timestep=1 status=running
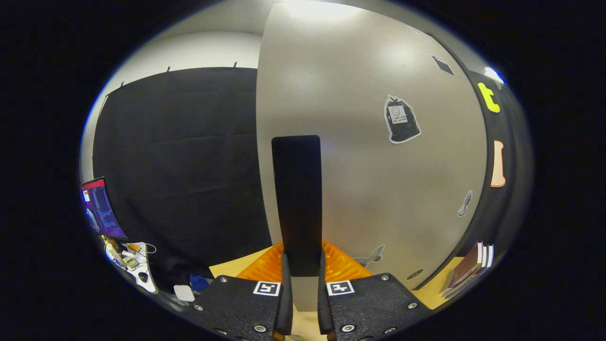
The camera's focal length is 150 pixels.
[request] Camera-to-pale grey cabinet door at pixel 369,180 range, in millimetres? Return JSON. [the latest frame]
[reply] {"answer_mm": 135}
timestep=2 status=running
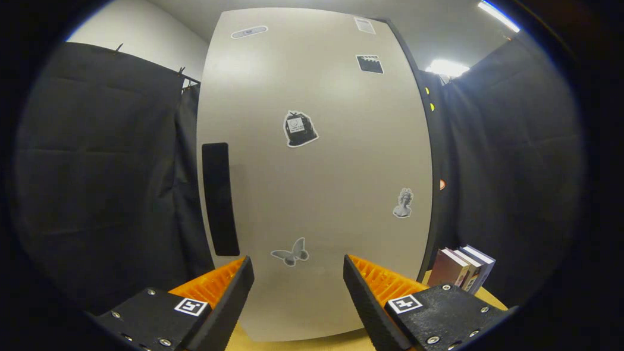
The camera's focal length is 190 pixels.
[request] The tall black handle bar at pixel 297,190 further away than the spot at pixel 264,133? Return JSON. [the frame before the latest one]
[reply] {"answer": false}
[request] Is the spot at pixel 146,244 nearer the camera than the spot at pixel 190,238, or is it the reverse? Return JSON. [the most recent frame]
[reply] {"answer": "spot at pixel 146,244"}
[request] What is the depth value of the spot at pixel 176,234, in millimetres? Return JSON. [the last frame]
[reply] {"answer_mm": 825}
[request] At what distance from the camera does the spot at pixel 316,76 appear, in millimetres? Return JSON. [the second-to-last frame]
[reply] {"answer_mm": 124}
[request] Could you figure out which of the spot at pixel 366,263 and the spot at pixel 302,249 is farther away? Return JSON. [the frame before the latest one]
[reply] {"answer": "spot at pixel 366,263"}
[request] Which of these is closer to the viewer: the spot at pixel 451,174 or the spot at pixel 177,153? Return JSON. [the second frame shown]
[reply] {"answer": "spot at pixel 451,174"}
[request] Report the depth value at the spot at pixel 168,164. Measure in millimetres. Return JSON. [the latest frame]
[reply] {"answer_mm": 881}
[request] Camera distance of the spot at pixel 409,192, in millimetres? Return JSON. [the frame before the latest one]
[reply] {"answer_mm": 131}
